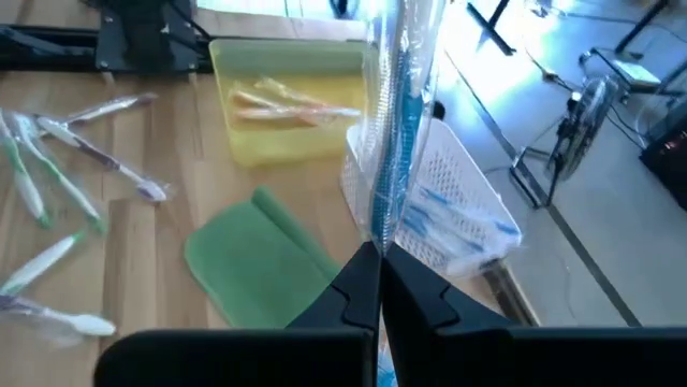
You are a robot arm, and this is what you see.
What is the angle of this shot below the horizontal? 52°.
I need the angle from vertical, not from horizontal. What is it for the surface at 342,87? 90°.
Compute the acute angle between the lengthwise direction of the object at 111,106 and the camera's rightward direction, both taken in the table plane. 45°.
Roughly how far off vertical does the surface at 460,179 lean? 4°.
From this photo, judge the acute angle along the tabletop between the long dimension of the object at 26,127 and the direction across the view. 45°.
